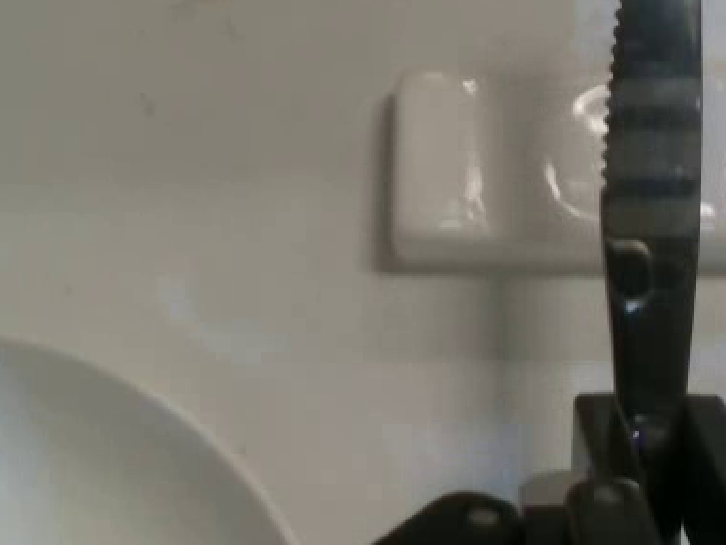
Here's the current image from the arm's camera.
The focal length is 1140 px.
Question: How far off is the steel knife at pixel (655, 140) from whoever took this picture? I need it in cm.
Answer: That's 17.2 centimeters.

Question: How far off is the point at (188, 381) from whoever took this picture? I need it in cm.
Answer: That's 24.6 centimeters.

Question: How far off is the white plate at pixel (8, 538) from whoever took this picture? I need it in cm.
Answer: That's 23.9 centimeters.

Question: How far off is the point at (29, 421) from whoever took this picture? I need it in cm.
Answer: That's 23.6 centimeters.

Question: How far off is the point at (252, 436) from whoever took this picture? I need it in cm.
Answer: That's 24.4 centimeters.

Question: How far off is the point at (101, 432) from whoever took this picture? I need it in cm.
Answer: That's 23.3 centimeters.

